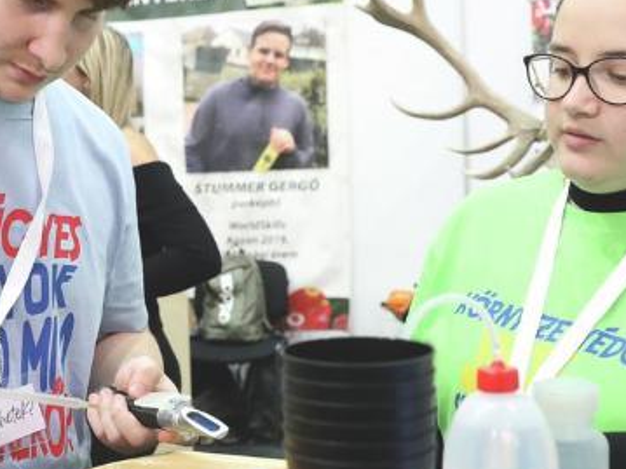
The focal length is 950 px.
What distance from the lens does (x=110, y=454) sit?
84.6 inches

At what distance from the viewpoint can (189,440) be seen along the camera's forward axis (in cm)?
113

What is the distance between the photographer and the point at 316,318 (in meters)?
4.53

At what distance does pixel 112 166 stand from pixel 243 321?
3.14m

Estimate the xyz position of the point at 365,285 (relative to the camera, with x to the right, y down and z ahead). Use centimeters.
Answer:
(25, 24, 459)

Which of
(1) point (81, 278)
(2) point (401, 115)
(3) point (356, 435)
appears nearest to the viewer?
(3) point (356, 435)

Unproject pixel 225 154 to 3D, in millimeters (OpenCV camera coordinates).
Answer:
(-430, -394, 4619)

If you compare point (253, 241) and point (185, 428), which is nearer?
point (185, 428)

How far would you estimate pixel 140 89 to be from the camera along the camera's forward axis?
466 centimetres

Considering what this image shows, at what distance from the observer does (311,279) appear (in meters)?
4.58

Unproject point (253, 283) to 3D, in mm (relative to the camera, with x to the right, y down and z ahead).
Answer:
(-281, 228, 4445)

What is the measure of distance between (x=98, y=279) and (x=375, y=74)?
11.2 feet

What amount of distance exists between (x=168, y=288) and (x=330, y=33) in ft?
8.01

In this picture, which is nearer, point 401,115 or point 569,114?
point 569,114

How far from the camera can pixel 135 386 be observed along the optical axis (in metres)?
1.15

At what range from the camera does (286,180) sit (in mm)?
4560

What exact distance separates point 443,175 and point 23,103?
344cm

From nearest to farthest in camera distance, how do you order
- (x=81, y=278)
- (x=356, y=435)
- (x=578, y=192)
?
1. (x=356, y=435)
2. (x=81, y=278)
3. (x=578, y=192)

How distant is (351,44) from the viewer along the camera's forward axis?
453cm

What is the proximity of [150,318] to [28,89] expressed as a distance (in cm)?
131

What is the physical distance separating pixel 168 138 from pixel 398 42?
48.1 inches

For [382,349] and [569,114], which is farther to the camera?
[569,114]

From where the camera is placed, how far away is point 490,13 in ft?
14.2
